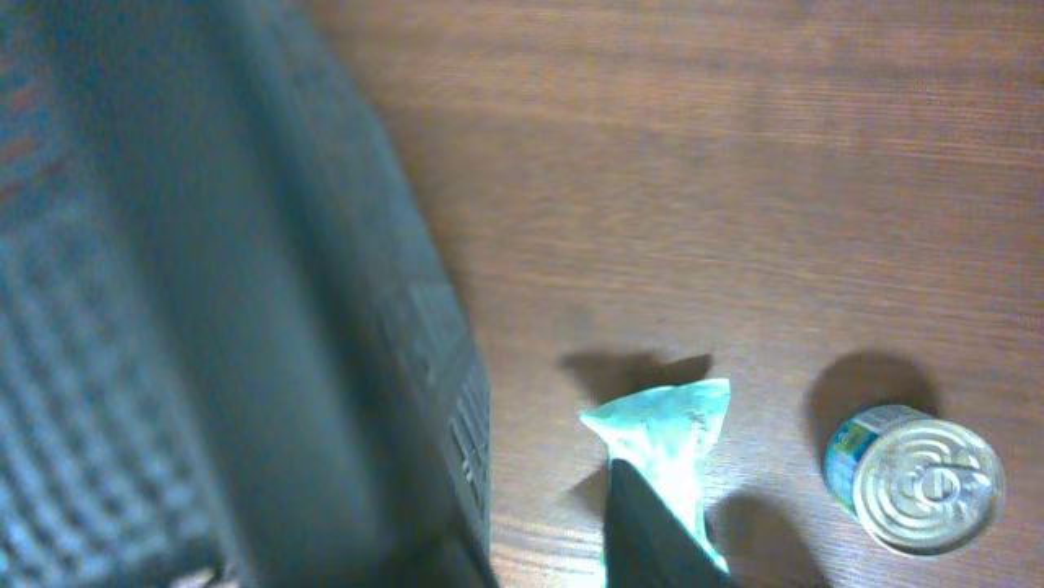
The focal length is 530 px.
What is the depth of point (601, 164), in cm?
31.0
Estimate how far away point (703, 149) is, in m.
0.306
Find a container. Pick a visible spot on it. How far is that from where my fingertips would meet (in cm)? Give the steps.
Where the fingertips would meet: at (516, 487), depth ≈ 9.5 cm
Container: at (915, 472), depth ≈ 27.8 cm
Ahead = object depth - fingertip depth = 27.8 - 9.5 = 18.3 cm
Right of the fingertips ≈ 21.2 cm
Down from the fingertips ≈ 6.1 cm
Straight-line distance = √(ahead² + right² + down²) = √(18.3² + 21.2² + 6.1²) = 28.7 cm
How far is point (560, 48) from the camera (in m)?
0.307
